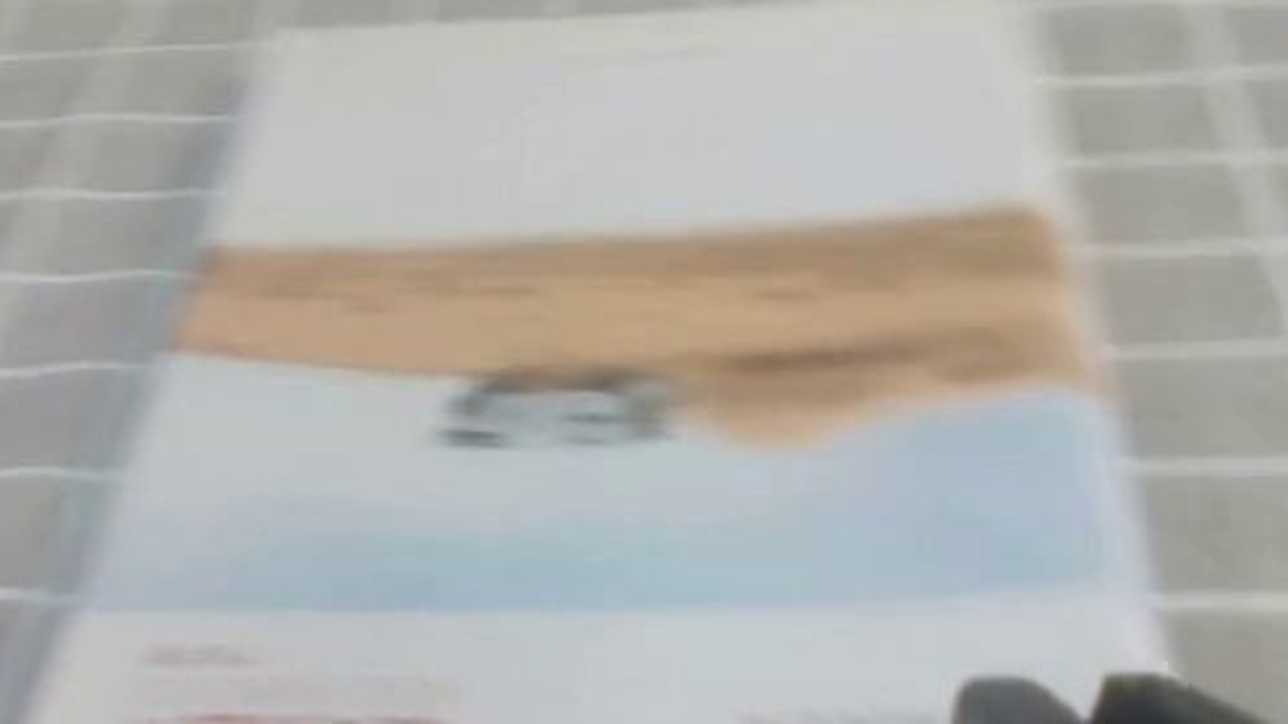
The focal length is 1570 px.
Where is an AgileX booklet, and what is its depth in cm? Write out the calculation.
Position in the image: (625, 429)
Opposite edges: (141, 428), (1115, 457)
Span in pixels = √((1115 − 141)² + (457 − 428)²) = 974 px
True span ≈ 21.6 cm
Distance from the camera = focal length × true span / span in pixels = 1570 × 21.6 / 974 = 34.8 cm
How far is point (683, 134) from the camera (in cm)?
42.9
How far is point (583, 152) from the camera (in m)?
0.429
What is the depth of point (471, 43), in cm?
47.0
